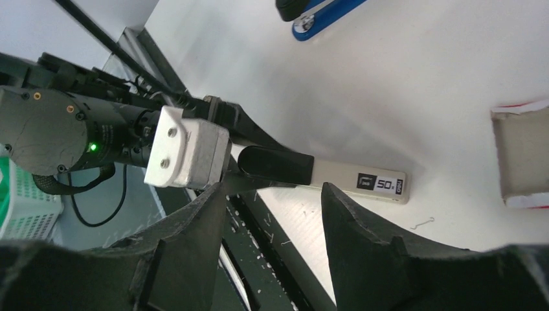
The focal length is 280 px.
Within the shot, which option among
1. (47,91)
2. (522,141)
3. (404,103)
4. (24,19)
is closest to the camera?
(47,91)

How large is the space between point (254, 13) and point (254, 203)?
0.937 feet

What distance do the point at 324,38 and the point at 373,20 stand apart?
0.061 meters

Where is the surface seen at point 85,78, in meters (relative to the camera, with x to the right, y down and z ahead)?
(-0.176, -0.071, 0.252)

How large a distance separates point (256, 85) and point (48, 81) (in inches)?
9.15

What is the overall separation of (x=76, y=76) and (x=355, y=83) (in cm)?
27.5

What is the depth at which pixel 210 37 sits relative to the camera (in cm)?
47.3

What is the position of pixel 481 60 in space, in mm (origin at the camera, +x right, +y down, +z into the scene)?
(182, -85, 245)

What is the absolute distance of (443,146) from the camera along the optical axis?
250 mm

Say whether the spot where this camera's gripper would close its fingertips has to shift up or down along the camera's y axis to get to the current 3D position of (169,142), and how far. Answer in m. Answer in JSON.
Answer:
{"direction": "up", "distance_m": 0.025}

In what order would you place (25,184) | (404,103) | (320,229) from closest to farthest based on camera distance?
(404,103) → (320,229) → (25,184)

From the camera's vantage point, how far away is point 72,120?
0.174 metres

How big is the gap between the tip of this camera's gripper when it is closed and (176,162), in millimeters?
69

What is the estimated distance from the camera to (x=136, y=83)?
531mm

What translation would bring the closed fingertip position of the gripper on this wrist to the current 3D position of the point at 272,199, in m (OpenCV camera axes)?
(-0.004, 0.037, 0.196)

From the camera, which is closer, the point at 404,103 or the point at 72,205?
the point at 404,103

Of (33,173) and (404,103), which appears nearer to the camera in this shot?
(33,173)

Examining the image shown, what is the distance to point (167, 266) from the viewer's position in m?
0.066

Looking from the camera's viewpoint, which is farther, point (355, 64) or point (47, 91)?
point (355, 64)

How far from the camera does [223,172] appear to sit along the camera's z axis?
0.217 m

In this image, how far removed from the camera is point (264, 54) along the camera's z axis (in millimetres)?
395

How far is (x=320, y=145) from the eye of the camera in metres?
0.321

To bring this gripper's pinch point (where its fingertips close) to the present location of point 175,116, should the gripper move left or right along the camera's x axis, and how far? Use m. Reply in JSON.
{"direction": "left", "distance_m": 0.063}

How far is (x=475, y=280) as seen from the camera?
0.040m

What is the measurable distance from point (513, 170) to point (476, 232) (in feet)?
0.187

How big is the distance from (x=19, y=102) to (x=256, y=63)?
283mm

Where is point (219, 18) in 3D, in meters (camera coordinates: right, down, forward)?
(-0.098, -0.233, 0.470)
